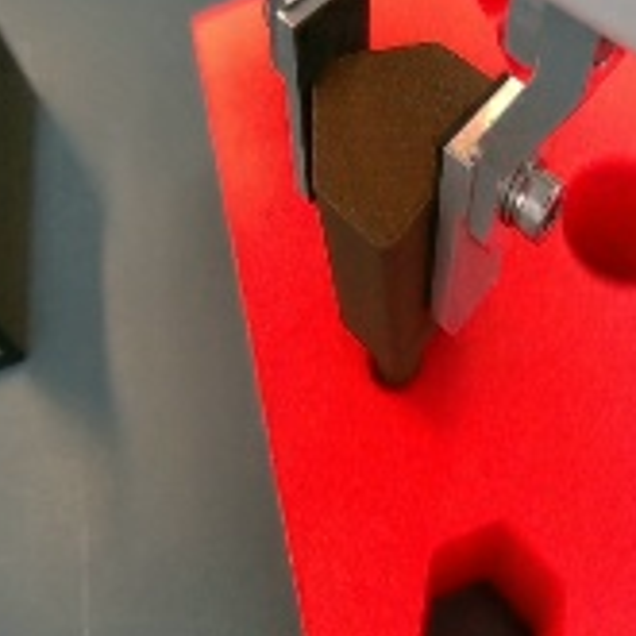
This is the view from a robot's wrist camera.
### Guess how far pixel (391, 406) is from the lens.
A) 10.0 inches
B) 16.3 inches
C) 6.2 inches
C

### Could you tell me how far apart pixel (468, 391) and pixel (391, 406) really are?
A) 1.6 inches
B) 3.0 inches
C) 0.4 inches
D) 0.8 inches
D

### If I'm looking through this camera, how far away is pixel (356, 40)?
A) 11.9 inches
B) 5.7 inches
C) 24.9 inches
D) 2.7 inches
B

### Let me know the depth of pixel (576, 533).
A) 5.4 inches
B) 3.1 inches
A

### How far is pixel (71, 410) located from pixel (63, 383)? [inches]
0.4 inches

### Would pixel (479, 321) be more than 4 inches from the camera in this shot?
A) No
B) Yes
B

